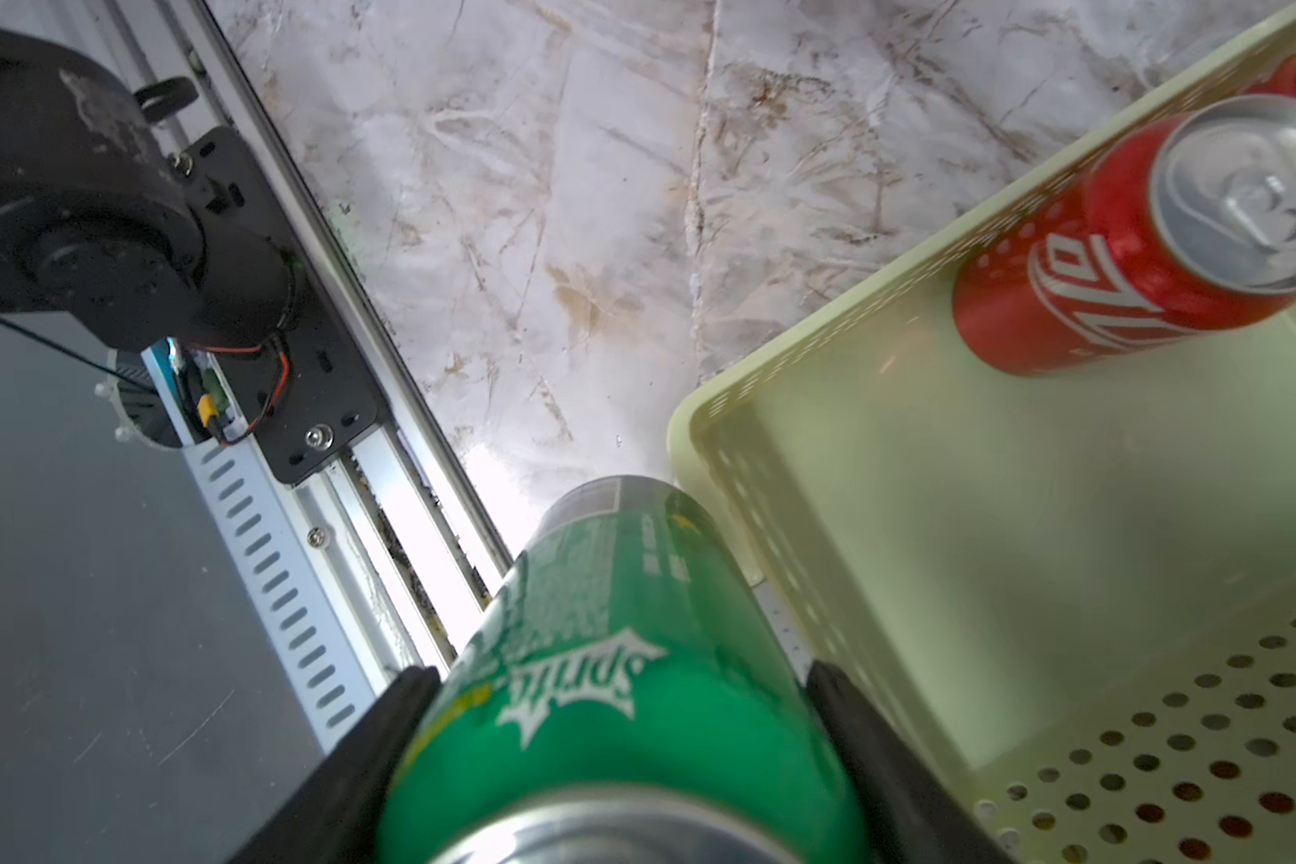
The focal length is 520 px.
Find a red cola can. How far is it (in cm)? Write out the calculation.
Location: (1221, 209)
Endpoints: (1132, 134), (1193, 336)
Apparent size = sqrt((1193 - 1132)^2 + (336 - 134)^2) = 211 px
Real size: about 6.1 cm
Depth = focal length * real size / apparent size = 520 * 6.1 / 211 = 15.0 cm
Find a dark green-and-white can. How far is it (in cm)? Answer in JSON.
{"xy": [621, 733], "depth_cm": 5.4}
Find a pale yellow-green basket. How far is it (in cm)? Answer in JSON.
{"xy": [1076, 558], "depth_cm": 24.5}
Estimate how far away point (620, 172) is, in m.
0.29
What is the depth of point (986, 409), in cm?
25.5
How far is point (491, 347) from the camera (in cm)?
29.1
